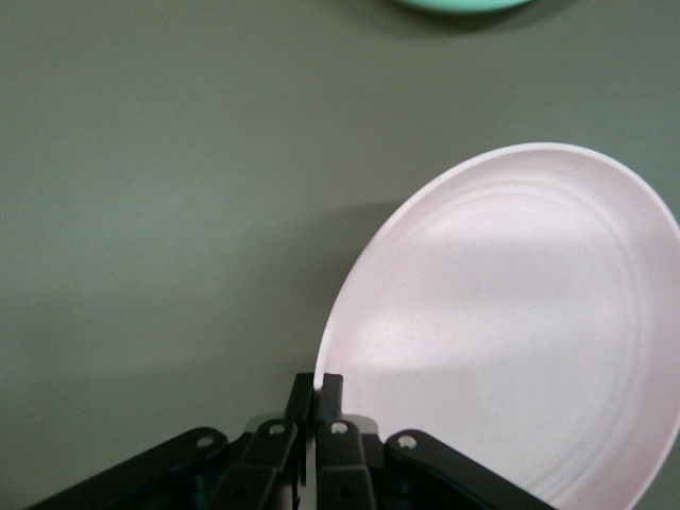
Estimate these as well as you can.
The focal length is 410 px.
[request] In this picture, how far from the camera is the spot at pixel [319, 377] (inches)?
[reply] Roughly 5.8 inches.
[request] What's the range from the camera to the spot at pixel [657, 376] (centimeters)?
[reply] Roughly 20.2 centimeters from the viewpoint.
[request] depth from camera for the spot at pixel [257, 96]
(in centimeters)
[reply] About 24.4 centimeters from the camera.
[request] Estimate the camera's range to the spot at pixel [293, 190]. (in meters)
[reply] It's 0.247 meters away.
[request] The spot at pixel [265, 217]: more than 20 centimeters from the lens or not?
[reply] yes
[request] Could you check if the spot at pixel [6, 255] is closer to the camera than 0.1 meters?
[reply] no
